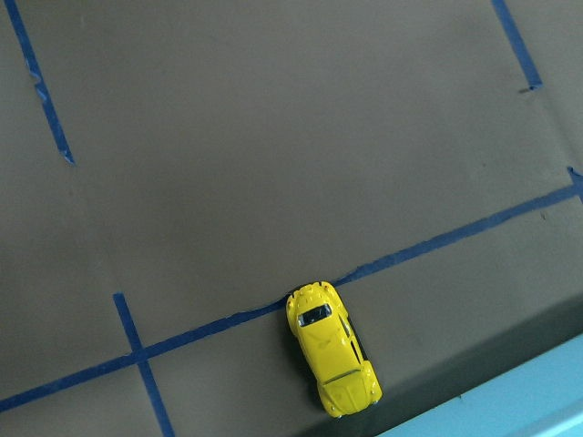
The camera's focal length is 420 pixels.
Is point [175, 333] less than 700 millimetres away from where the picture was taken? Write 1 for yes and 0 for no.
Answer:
1
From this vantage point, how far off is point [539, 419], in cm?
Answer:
25.5 centimetres
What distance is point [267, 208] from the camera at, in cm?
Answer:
36.1 centimetres
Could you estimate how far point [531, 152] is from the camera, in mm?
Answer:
344 millimetres
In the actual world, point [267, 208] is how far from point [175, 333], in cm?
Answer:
13.4 centimetres
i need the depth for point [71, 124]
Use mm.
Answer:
377 millimetres
